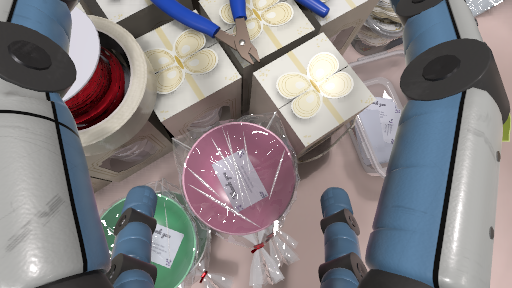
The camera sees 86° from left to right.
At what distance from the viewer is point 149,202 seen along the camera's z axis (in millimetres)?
164

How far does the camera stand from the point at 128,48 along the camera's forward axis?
194mm

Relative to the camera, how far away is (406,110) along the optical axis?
0.205 ft

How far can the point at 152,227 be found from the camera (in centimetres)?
15.4

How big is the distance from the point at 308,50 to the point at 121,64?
15.0cm

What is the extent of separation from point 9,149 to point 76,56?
5.27 inches

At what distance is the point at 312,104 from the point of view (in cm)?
21.9

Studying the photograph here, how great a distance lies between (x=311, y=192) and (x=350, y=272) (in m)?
0.197

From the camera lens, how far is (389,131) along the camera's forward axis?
331 mm

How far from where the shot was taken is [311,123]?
21.7 centimetres

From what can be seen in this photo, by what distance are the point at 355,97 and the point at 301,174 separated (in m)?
0.124

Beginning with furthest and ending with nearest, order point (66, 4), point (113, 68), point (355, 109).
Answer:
point (355, 109) → point (113, 68) → point (66, 4)

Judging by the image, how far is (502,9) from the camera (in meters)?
0.392

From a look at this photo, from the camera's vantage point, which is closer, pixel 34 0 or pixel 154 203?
pixel 34 0

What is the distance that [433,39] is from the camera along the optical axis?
0.067m

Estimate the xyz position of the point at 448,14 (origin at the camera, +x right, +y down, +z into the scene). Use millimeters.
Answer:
(48, -33, 70)

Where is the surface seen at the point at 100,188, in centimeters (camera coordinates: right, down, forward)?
(-16.9, 4.8, 30.1)

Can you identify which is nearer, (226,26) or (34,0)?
(34,0)

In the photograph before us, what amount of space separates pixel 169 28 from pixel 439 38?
0.212m

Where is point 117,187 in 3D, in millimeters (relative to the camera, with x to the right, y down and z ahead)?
(-153, 48, 306)

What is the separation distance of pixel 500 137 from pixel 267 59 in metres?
0.199

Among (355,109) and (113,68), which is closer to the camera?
(113,68)

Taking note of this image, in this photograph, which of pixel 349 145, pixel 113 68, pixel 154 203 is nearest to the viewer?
pixel 154 203
